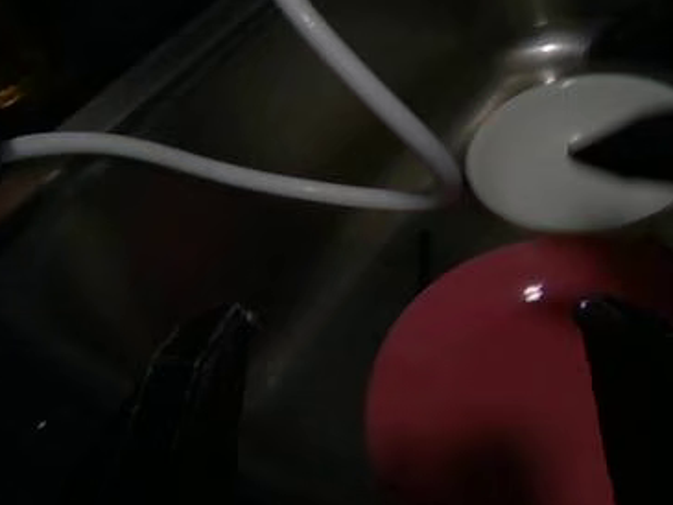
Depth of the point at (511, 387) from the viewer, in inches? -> 15.6
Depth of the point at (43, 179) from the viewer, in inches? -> 14.0
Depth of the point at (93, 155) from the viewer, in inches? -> 14.4
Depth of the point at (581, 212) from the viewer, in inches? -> 18.2
